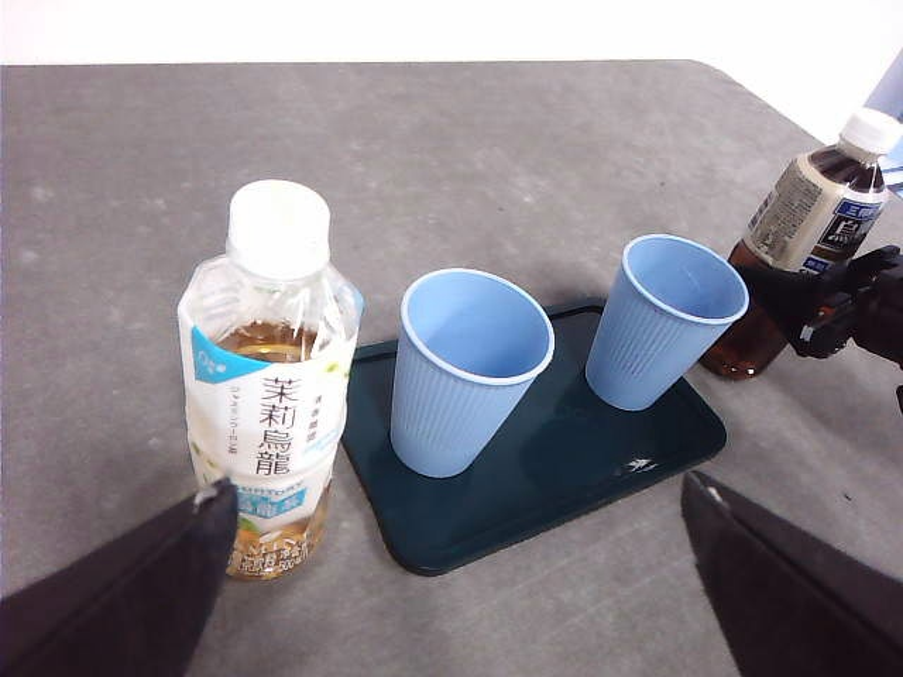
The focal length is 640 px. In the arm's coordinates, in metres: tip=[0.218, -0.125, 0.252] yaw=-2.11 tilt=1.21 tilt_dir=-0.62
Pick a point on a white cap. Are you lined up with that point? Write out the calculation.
White cap: pixel (280, 227)
Going straight down, the gripper lands: below the picture
Gap right in the picture ≈ -0.055 m
Gap up in the picture ≈ 0.100 m
Picture right, in the arm's axes = (cos(yaw), sin(yaw)) = (cos(-2.11), sin(-2.11)) = (-0.513, -0.858)
Picture up, in the arm's axes = (-sin(yaw), cos(yaw)) = (0.858, -0.513)
Move = gap right × picture right + gap up × picture up = -0.055 × (-0.513, -0.858) + 0.100 × (0.858, -0.513) = (0.114, -0.004) m
New position = tip + move = (0.218, -0.125) + (0.114, -0.004) = (0.332, -0.129) m
Distance to move = √(0.114² + (-0.004)²) = 0.114 m
Lined up (within 0.02 m)? 0.114 ≥ 0.02, so no
